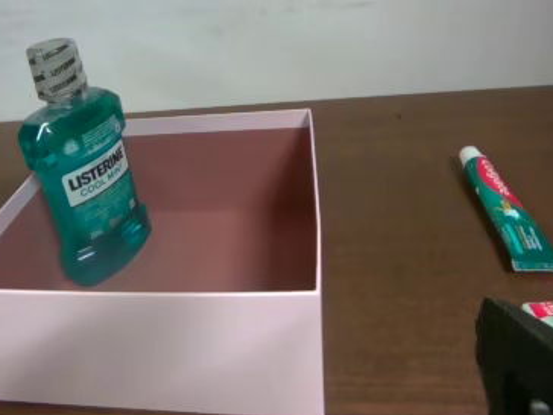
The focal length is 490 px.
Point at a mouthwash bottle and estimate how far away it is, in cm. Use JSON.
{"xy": [72, 145], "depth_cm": 31.9}
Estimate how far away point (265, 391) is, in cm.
24.5
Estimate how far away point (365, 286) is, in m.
0.335
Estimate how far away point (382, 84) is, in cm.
60.1
